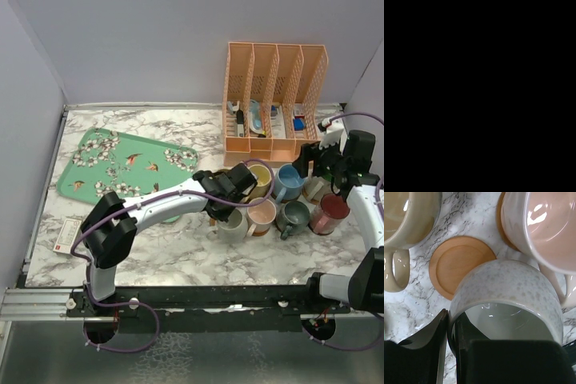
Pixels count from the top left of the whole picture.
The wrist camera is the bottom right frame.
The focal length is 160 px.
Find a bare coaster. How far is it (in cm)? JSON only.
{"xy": [458, 263], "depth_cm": 20.3}
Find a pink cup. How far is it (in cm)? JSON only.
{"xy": [556, 228], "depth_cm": 18.4}
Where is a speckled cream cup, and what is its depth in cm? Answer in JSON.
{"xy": [507, 294], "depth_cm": 10.5}
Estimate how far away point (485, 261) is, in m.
0.20
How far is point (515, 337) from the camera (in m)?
0.16
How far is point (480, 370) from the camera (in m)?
0.03
